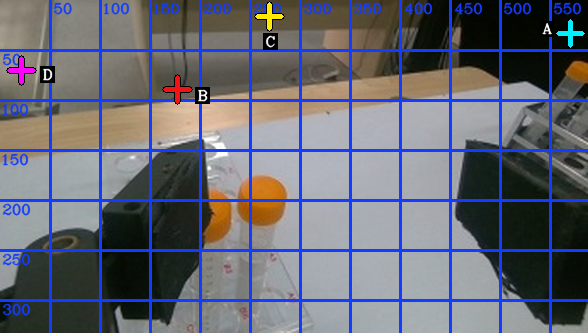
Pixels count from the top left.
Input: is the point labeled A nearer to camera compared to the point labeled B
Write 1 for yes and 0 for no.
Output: 1
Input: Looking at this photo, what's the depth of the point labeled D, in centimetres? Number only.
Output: 172.7
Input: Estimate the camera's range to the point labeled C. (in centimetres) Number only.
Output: 154.4
